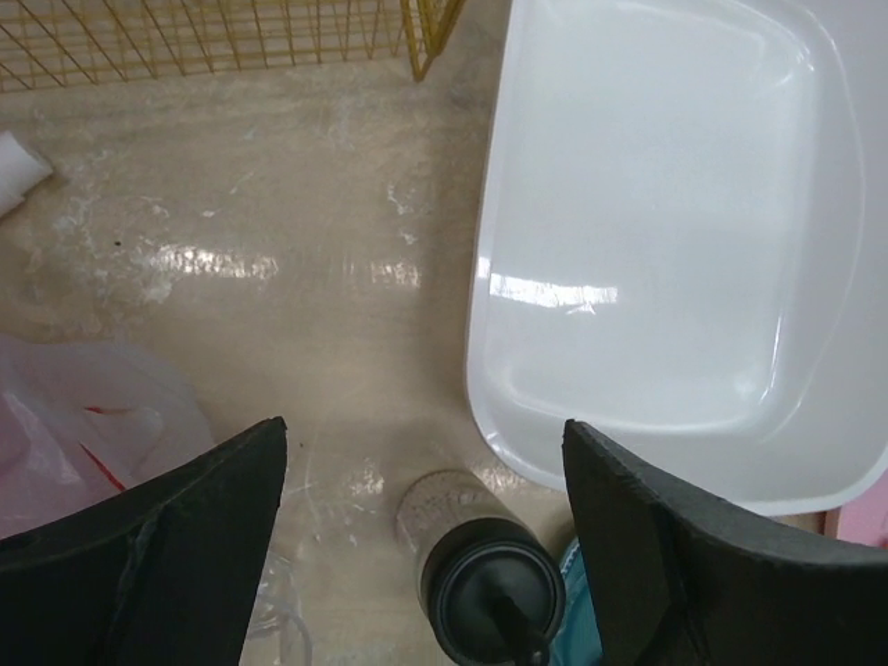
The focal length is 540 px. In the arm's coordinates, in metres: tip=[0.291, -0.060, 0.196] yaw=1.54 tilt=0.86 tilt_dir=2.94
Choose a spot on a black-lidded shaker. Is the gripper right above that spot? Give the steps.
Black-lidded shaker: pixel (484, 569)
Where the gripper would land: (374, 378)
Offset right in the picture ≈ 0.039 m
Offset up in the picture ≈ -0.074 m
Picture right, in the arm's axes = (cos(yaw), sin(yaw)) = (cos(1.54), sin(1.54)) = (0.031, 1.000)
Picture up, in the arm's axes = (-sin(yaw), cos(yaw)) = (-1.000, 0.031)
Move = offset right × picture right + offset up × picture up = 0.039 × (0.031, 1.000) + (-0.074) × (-1.000, 0.031) = (0.075, 0.037) m
Goal = tip + move = (0.291, -0.060) + (0.075, 0.037) = (0.366, -0.023) m
Length of the move = √(0.075² + 0.037²) = 0.084 m
Lined up (within 0.02 m)? 0.084 ≥ 0.02, so no
